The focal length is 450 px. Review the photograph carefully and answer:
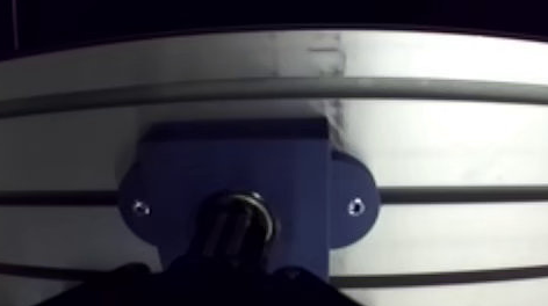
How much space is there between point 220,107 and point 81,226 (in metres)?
0.101

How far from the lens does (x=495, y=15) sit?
0.163 meters

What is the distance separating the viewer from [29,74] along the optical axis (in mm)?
185

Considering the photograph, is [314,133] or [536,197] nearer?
[314,133]

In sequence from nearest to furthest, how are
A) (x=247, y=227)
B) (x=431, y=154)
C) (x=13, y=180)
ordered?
(x=247, y=227), (x=431, y=154), (x=13, y=180)

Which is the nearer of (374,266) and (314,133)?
(314,133)

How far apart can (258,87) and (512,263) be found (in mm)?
157

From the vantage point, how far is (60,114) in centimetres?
19.1

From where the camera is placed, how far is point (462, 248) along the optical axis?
0.664 ft

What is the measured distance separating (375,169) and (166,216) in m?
0.091

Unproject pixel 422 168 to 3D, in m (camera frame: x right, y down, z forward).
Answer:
(0.065, 0.006, 0.188)

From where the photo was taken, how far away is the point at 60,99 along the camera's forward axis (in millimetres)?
195

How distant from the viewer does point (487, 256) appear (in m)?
0.203

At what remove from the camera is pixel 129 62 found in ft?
0.590

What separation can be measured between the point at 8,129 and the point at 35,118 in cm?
1.9

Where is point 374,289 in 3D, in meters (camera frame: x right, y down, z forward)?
(0.051, 0.070, 0.217)

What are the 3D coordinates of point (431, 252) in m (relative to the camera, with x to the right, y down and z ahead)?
(0.077, 0.048, 0.205)

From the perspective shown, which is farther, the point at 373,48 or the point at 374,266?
the point at 374,266

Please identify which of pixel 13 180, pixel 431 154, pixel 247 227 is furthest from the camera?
pixel 13 180

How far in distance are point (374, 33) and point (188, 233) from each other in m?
0.111

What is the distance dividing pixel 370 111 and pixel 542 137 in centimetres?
8.3

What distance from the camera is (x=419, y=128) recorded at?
0.594 feet

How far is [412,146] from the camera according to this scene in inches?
7.26
